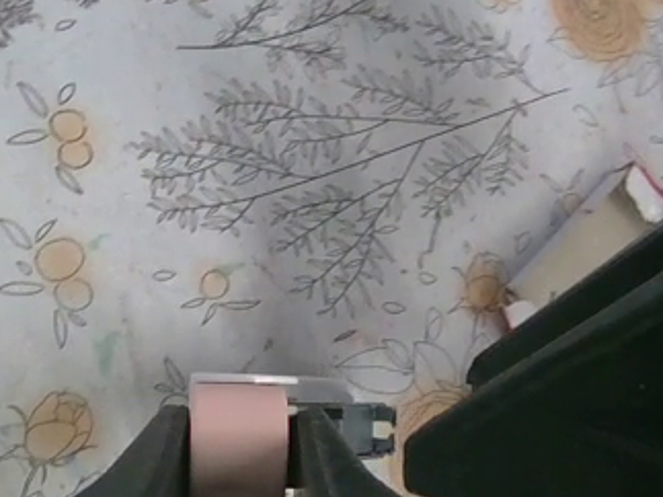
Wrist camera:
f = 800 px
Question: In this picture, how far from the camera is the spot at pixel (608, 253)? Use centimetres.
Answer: 28.5 centimetres

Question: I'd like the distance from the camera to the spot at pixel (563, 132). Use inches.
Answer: 11.3 inches

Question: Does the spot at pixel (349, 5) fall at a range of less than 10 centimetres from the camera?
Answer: No

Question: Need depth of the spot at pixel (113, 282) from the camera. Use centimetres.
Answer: 21.2 centimetres

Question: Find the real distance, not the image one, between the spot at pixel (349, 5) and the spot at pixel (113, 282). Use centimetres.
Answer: 11.6 centimetres

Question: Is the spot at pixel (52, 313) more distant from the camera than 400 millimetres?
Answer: No

